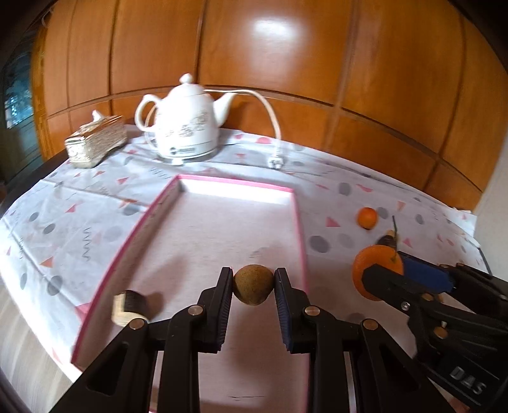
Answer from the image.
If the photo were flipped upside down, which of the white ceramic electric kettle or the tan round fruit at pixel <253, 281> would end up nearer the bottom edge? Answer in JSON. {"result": "the white ceramic electric kettle"}
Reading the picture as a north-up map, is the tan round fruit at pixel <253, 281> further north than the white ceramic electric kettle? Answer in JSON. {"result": "no"}
